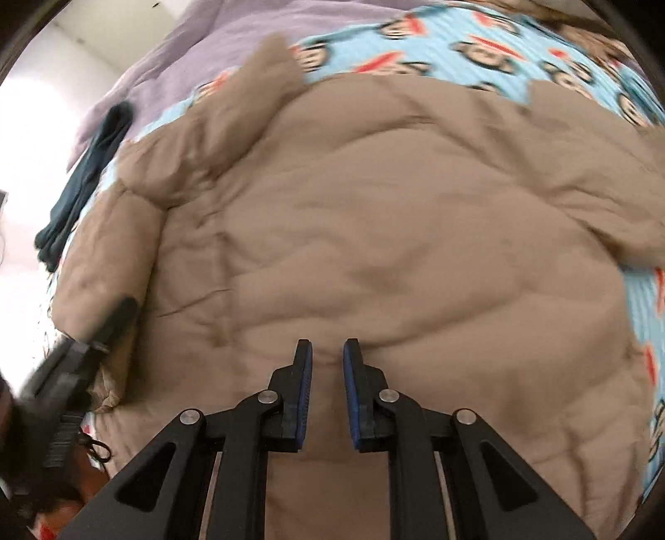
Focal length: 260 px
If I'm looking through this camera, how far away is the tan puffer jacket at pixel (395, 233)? Looking through the camera, the tan puffer jacket at pixel (395, 233) is about 13.0 cm away.
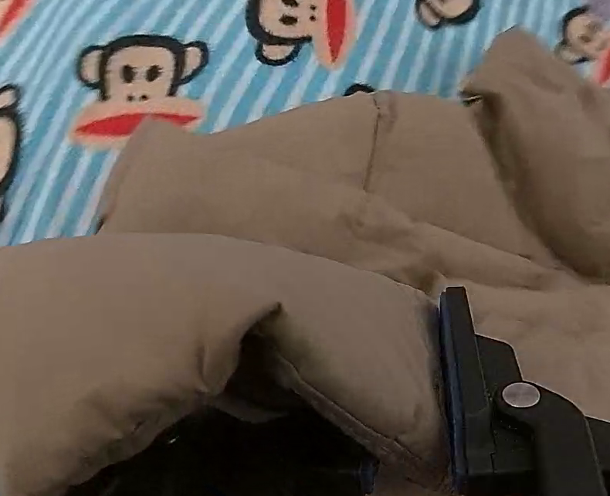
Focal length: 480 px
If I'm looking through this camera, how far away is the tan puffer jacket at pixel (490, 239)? Looking through the camera, the tan puffer jacket at pixel (490, 239) is about 22.5 cm away.
